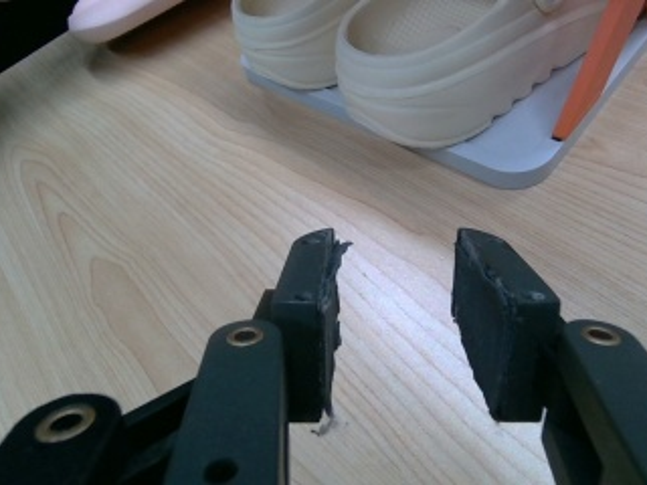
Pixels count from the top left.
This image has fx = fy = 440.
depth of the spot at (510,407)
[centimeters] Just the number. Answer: 7.6
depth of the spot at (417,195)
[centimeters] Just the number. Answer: 22.8
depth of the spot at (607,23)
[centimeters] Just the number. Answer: 17.7
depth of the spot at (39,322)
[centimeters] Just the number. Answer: 25.8
